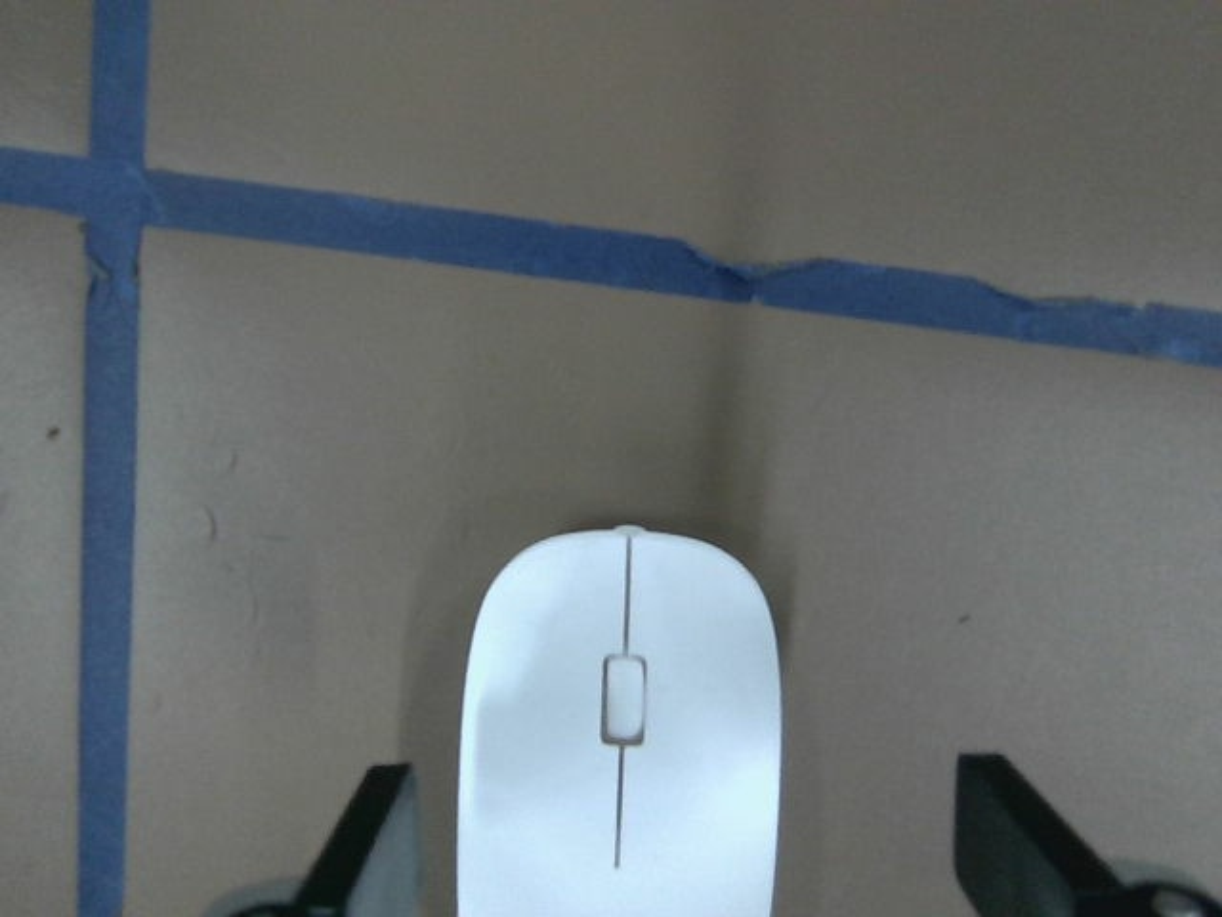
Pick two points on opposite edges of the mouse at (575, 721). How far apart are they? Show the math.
True size ~ 5.8 cm
Edges: (463, 721), (779, 721)
Size in the image = 779 - 463 = 316 px
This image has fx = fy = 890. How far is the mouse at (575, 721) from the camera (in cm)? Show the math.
Depth = focal length * true size / size in the image = 890 * 5.8 / 316 = 16.3 cm
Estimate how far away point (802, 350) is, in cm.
16.3
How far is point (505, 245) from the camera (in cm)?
16.0
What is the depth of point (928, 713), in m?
0.18
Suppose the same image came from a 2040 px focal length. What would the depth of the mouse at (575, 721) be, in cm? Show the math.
Depth = focal length * true size / size in the image = 2040 * 5.8 / 316 = 37.4 cm
